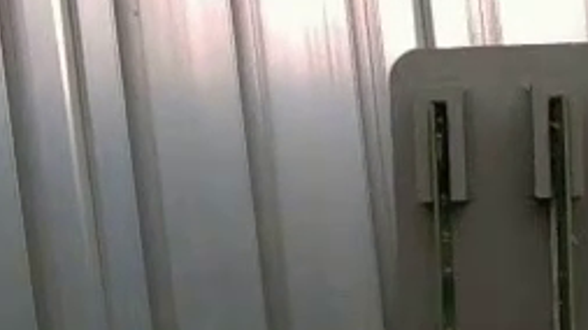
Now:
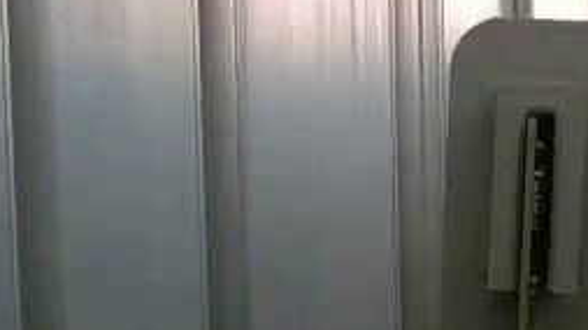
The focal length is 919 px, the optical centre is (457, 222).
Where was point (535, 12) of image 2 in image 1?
[437, 45]
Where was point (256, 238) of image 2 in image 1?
[283, 193]
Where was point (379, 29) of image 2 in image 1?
[346, 63]
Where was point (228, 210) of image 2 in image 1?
[264, 177]
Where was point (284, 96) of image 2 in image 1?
[292, 106]
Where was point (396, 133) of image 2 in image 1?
[361, 123]
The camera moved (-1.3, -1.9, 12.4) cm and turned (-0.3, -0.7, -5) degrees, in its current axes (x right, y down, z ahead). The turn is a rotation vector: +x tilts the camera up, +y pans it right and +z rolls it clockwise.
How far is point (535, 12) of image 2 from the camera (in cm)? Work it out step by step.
Match in image 1: (437, 45)
Lens distortion: small
Without the rotation = (437, 45) rotated by (0.3, 0.7, 5) degrees = (464, 39)
Shift in x = 464 - 535 = -71 px
Pixels from centre = 464 - 457 = 7 px
Depth = (focal length · move right - pixels from centre · move ahead) / shift = (919 · (-1.3) - 7 · 12.4) / (-71) = (-1194.7 - 86.8) / (-71) = -1281.5 / (-71) = 18.0 cm
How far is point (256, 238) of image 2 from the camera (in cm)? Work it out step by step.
Match in image 1: (283, 193)
Lens distortion: small
Without the rotation = (283, 193) rotated by (0.3, 0.7, 5) degrees = (298, 174)
Shift in y = 174 - 238 = -64 px
Pixels from centre = 174 - 222 = -48 px
Depth = (focal length · move down - pixels from centre · move ahead) / shift = (919 · (-1.9) - (-48) · 12.4) / (-64) = (-1746.1 - (-595.2)) / (-64) = -1150.9 / (-64) = 18.0 cm
